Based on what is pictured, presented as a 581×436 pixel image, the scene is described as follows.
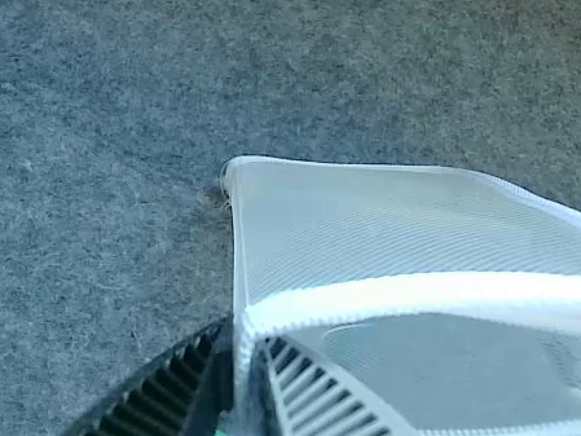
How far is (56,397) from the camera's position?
0.271m

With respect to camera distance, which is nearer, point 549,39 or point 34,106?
point 34,106

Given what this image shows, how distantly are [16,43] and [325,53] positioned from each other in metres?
0.171

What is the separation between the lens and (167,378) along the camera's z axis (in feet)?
0.363

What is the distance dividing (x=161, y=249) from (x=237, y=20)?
14.2cm

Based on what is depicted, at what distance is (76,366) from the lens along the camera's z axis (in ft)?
0.907

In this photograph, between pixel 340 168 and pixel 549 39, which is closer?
pixel 340 168

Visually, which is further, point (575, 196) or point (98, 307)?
point (575, 196)

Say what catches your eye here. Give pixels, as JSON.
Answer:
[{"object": "mesh pouch", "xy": [423, 230]}]

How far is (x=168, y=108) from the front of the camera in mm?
321

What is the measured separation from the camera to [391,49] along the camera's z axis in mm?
357

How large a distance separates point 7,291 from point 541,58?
1.099ft

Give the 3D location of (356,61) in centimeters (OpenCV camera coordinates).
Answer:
(3.8, -9.1, 35.1)

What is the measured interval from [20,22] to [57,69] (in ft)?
0.110

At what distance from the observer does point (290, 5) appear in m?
0.352

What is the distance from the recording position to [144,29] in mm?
330

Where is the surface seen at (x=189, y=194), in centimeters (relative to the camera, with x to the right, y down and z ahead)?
(-5.4, -1.2, 31.0)

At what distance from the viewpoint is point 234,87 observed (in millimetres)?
332
